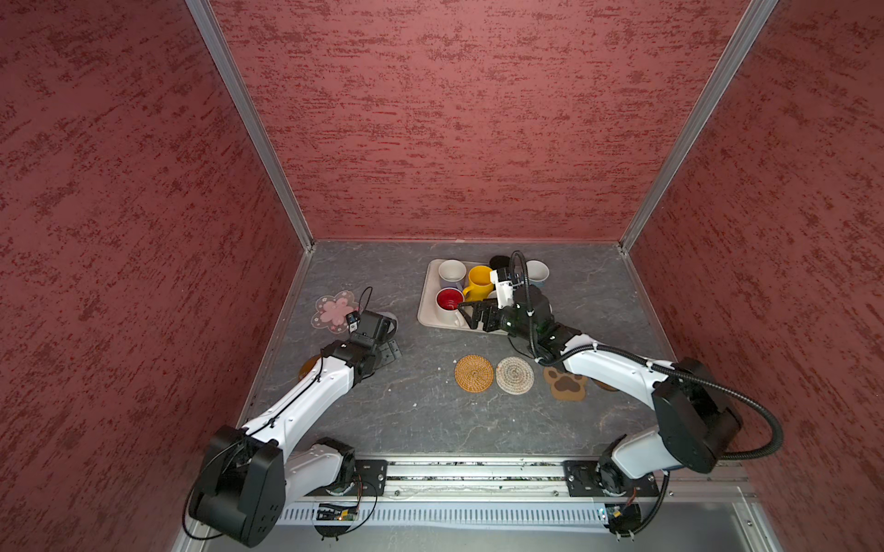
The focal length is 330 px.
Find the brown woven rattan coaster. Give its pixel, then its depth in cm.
(474, 373), 91.8 cm
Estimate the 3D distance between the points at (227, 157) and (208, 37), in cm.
25.5
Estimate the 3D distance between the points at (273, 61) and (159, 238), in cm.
49.5
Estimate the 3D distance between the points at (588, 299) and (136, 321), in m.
1.118
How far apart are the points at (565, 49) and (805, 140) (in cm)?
51.2
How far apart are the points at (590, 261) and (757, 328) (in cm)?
51.4
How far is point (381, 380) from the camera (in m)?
0.911
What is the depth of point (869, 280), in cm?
53.9
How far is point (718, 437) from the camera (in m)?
0.446
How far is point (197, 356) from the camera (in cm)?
74.3
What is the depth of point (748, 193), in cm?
76.3
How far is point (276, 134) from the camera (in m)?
0.952
